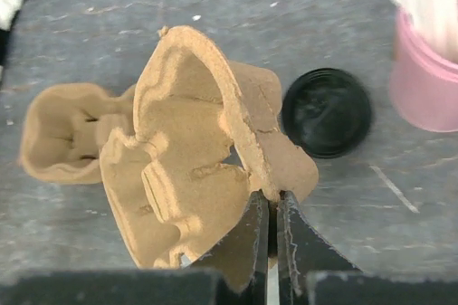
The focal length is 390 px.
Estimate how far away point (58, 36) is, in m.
0.527
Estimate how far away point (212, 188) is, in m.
0.217
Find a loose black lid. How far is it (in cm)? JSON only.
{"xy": [326, 111], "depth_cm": 40.7}
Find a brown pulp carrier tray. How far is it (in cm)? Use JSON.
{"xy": [186, 154], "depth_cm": 21.4}
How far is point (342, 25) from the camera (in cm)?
44.2
